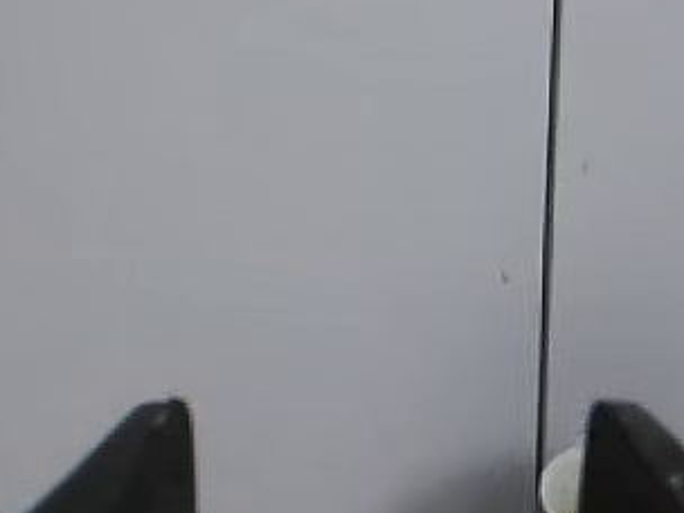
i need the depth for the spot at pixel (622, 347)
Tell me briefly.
Close to 508 mm.
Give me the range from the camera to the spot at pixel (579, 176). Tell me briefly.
474 mm or so.
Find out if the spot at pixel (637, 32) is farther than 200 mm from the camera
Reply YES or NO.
YES
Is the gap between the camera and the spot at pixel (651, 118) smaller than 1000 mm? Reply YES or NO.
YES
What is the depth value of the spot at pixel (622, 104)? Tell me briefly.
Close to 463 mm.
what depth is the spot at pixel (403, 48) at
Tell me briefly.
Depth: 449 mm.
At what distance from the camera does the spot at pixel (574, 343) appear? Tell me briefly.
Close to 505 mm.
